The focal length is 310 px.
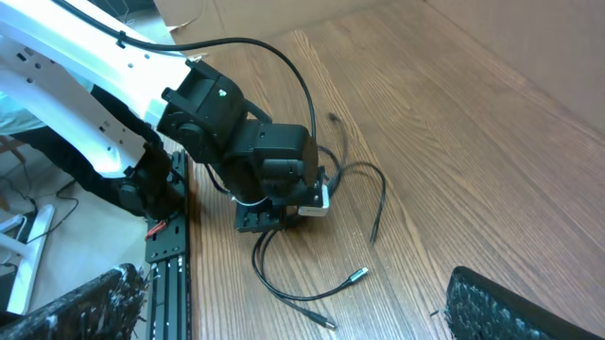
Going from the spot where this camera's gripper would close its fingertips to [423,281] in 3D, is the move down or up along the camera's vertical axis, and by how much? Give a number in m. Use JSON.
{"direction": "down", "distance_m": 0.126}

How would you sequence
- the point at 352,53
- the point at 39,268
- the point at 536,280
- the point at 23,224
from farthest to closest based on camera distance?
the point at 23,224 → the point at 39,268 → the point at 352,53 → the point at 536,280

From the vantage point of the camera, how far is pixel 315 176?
0.366 m

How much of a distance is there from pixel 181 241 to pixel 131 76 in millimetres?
315

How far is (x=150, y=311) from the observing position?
1.495 ft

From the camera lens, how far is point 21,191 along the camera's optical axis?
81.65 inches

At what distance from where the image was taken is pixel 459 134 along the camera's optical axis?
1.915 feet

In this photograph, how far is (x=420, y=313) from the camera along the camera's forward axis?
0.407 meters

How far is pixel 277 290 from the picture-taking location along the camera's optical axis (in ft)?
1.506

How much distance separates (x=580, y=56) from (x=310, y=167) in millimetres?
551

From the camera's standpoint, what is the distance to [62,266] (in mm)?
1648

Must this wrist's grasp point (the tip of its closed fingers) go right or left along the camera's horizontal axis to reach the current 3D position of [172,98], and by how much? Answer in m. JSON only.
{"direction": "left", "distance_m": 0.117}

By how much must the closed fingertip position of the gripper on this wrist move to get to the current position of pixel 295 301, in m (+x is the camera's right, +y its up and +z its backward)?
(-0.006, -0.159, -0.349)

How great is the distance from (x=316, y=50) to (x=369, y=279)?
2.114ft

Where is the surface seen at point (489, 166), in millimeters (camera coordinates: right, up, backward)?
(329, 3, -529)

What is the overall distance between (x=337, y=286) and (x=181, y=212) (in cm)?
29.8

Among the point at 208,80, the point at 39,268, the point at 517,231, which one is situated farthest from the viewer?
the point at 39,268

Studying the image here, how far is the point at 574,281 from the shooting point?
39.9 centimetres

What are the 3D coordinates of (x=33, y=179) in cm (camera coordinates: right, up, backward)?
(-186.9, -8.3, -213.2)

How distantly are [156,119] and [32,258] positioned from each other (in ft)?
6.504

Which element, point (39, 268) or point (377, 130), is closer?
point (377, 130)

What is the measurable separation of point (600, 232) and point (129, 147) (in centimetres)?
67.6

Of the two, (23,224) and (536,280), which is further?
(23,224)

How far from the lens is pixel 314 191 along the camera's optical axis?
415mm

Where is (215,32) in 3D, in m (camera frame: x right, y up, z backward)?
(-0.255, 0.409, -0.920)

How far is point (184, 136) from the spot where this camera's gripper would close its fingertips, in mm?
246

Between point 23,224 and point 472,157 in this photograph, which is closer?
point 472,157
